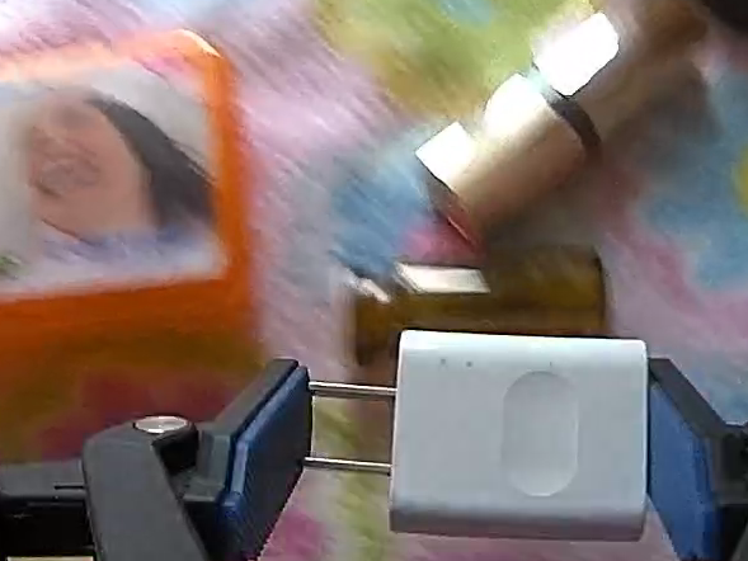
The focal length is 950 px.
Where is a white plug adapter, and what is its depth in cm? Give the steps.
Pixel: (521, 435)
Opposite edges: (517, 539), (524, 336)
Size in the image = √((524 − 517)² + (539 − 336)²) = 203 px
True size ≈ 2.9 cm
Depth = focal length × true size ÷ size in the image = 950 × 2.9 ÷ 203 = 13.6 cm
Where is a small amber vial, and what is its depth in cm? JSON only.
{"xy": [508, 293], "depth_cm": 17.5}
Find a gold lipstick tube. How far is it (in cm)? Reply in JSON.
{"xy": [553, 128], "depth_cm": 19.4}
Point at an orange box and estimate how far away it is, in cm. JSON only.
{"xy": [45, 192], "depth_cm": 16.8}
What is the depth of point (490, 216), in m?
0.19
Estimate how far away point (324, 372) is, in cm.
18.4
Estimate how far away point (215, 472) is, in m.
0.10
